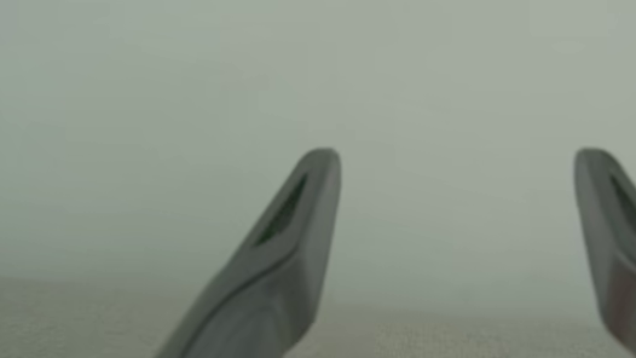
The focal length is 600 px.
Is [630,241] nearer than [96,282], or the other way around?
[630,241]

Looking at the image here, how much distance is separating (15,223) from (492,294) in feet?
1.83

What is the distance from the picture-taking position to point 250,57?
61.2cm

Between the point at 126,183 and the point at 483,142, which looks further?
the point at 126,183

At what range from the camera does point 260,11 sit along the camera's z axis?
593mm

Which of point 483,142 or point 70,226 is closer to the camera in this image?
point 483,142

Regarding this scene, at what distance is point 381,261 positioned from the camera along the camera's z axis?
647 mm

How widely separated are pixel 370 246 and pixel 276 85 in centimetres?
19.6

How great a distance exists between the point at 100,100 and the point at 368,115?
0.29 metres

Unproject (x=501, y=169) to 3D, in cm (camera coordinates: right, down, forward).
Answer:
(18.1, -0.8, 57.2)

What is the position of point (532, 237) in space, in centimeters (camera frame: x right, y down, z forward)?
(21.9, 6.2, 58.6)

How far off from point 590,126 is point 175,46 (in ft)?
1.39

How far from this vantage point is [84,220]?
2.439ft

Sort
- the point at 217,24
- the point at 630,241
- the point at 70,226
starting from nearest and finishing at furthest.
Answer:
the point at 630,241 < the point at 217,24 < the point at 70,226

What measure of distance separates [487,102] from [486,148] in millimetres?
47

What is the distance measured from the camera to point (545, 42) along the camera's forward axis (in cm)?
51.7

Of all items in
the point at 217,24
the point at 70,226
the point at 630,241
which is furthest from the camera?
the point at 70,226

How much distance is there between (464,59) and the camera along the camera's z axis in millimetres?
546

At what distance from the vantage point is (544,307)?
0.60 meters

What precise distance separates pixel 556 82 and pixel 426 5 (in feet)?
0.48

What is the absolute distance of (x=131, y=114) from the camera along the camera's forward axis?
0.68 meters

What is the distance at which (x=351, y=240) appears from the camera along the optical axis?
0.65 m

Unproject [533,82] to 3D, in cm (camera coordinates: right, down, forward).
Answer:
(20.3, -9.2, 53.2)
